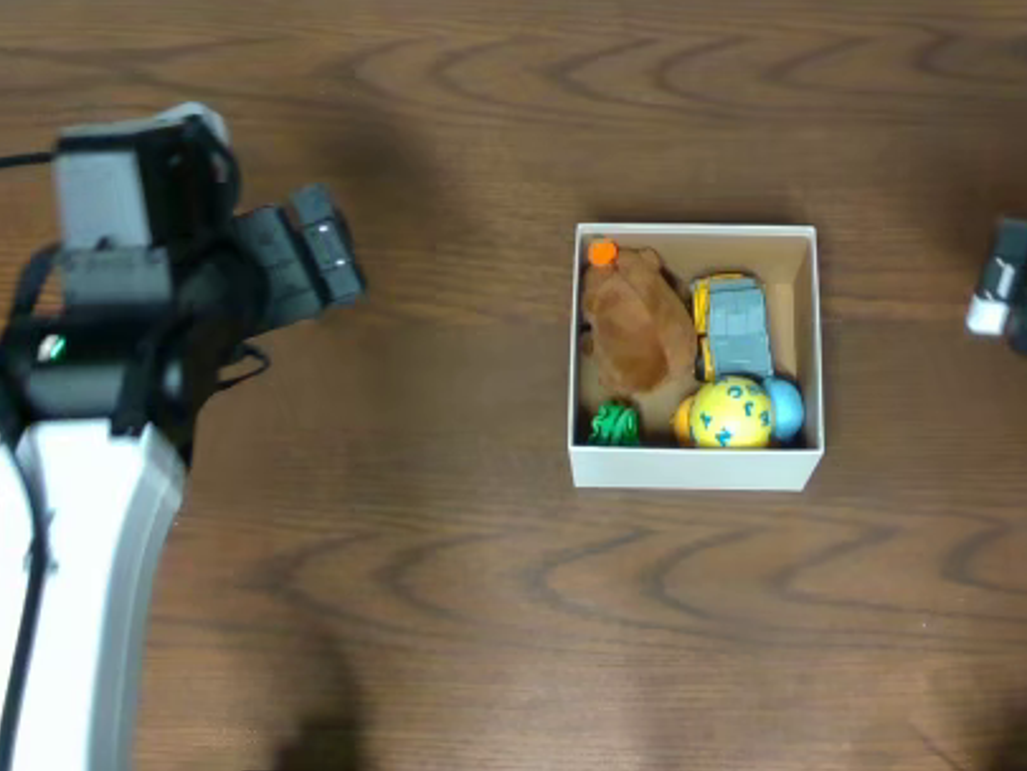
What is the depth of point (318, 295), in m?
0.650
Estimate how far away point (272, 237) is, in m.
0.637
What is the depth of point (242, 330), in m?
0.616
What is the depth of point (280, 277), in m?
0.645
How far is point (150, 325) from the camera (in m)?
0.486
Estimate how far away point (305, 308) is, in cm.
65.0
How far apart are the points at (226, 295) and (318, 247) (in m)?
0.079
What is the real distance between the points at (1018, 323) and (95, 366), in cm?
47.7
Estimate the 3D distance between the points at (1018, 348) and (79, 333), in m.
0.484
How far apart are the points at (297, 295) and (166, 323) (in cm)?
15.9
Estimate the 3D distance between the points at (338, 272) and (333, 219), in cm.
3.0
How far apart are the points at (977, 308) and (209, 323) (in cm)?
42.4
